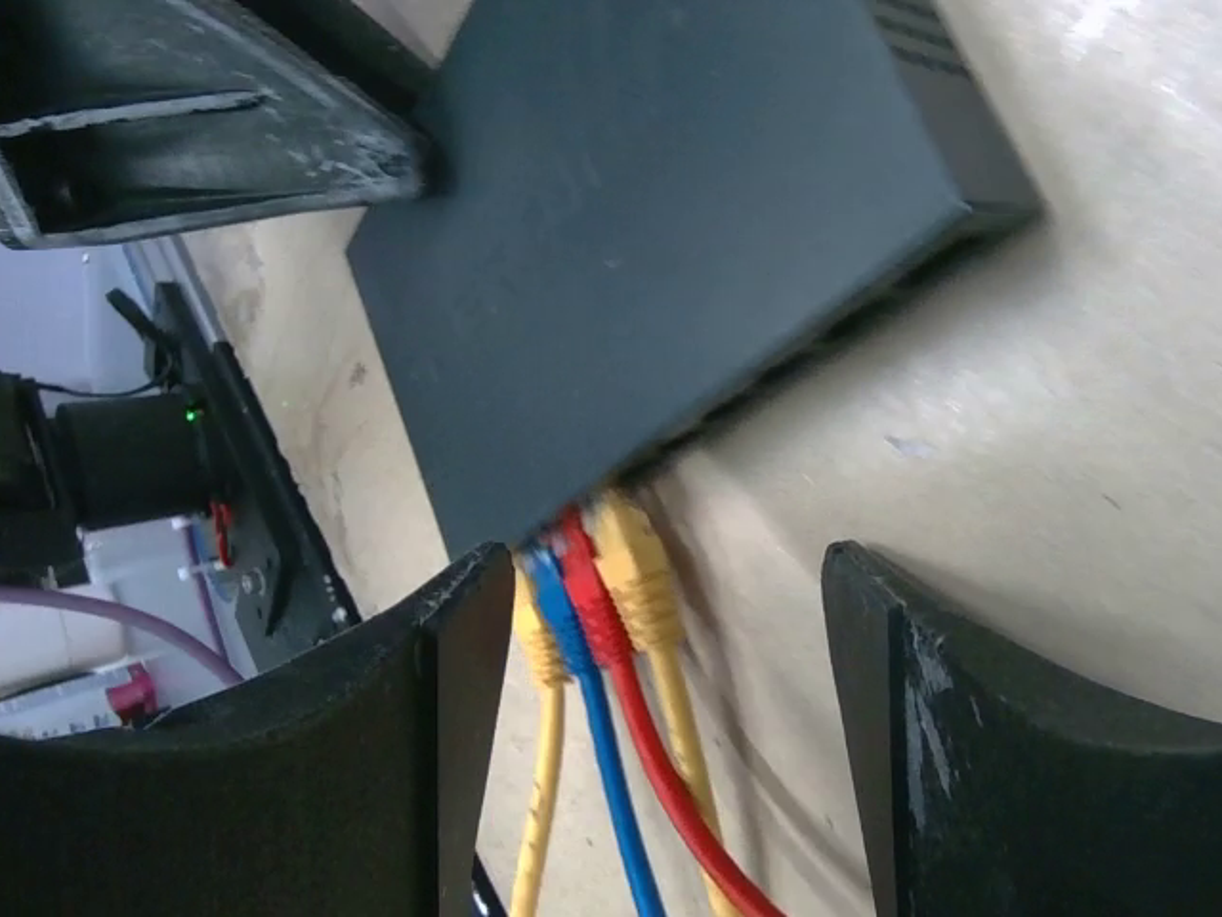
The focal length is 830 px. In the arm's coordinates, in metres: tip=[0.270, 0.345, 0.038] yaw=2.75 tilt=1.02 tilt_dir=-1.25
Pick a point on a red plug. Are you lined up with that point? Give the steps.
Red plug: at (587, 587)
Going straight down, the gripper lands at: (770, 588)
Offset right in the picture ≈ -0.039 m
Offset up in the picture ≈ -0.004 m
Picture right, in the arm's axes = (cos(yaw), sin(yaw)) = (cos(2.75), sin(2.75)) = (-0.924, 0.382)
Picture up, in the arm's axes = (-sin(yaw), cos(yaw)) = (-0.382, -0.924)
Move = offset right × picture right + offset up × picture up = -0.039 × (-0.924, 0.382) + (-0.004) × (-0.382, -0.924) = (0.038, -0.011) m
Target = tip + move = (0.270, 0.345) + (0.038, -0.011) = (0.308, 0.334) m
Distance to move = √(0.038² + (-0.011)²) = 0.040 m
Lined up (within 0.02 m)? 0.040 ≥ 0.02, so no
